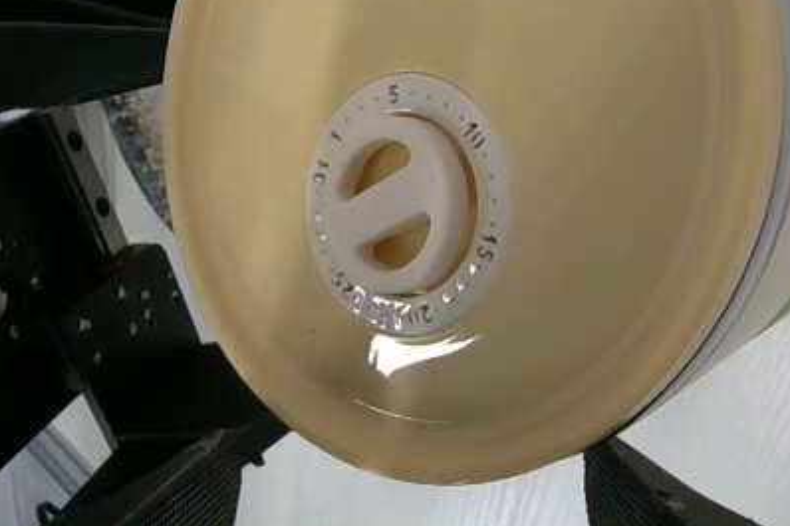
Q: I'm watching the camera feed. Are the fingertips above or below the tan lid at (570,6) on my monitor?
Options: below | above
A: below
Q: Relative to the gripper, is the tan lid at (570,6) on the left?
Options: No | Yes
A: No
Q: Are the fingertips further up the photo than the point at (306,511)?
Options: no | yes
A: yes
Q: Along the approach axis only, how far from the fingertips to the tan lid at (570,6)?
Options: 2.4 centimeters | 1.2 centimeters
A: 2.4 centimeters
